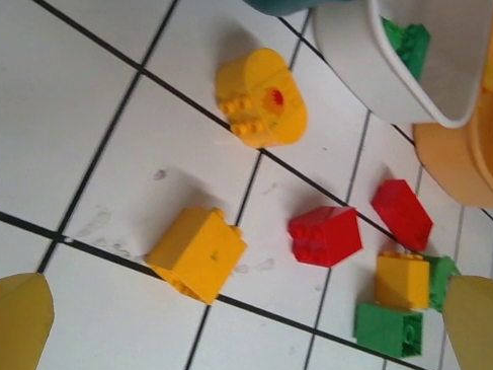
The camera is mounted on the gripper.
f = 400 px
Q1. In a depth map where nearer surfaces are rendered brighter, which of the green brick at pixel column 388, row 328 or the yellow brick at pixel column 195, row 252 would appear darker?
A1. The green brick.

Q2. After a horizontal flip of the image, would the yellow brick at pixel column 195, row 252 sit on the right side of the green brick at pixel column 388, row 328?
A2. Yes.

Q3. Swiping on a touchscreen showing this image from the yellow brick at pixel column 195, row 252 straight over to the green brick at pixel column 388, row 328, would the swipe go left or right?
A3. Right.

